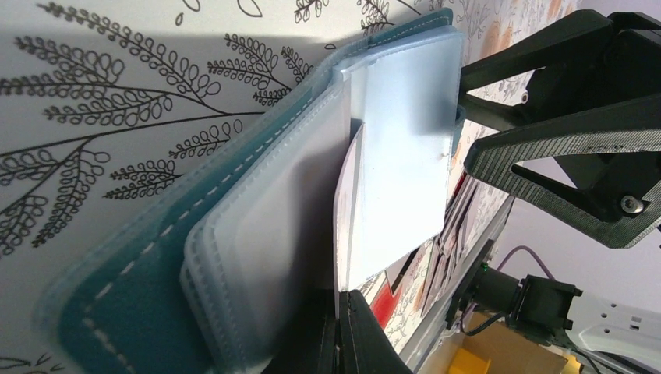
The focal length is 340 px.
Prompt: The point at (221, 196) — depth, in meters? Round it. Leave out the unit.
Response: 0.07

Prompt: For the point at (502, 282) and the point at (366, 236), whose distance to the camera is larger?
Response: point at (502, 282)

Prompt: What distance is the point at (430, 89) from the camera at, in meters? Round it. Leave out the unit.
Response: 0.12

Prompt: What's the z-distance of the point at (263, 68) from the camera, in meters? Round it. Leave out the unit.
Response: 0.08

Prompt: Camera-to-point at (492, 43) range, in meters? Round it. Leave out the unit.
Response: 0.22

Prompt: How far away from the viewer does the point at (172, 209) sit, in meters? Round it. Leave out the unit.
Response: 0.06

